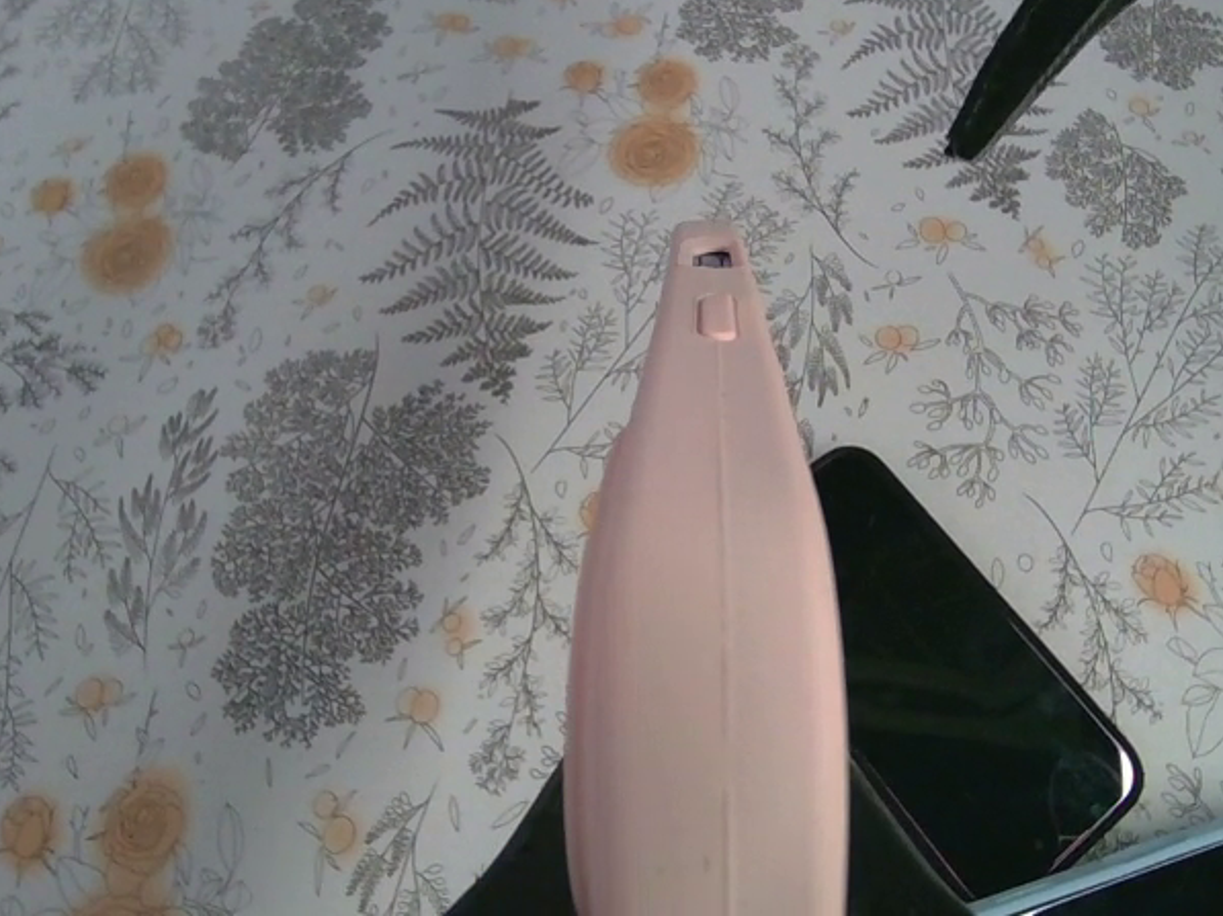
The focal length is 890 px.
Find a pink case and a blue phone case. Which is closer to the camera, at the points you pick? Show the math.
Pink case: at (707, 726), depth ≈ 6.6 cm
Blue phone case: at (1166, 849), depth ≈ 26.1 cm
Compare the depths: 6.6 < 26.1
Answer: pink case
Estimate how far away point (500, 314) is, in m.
0.372
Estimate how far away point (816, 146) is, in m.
0.401
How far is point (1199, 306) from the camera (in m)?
0.362
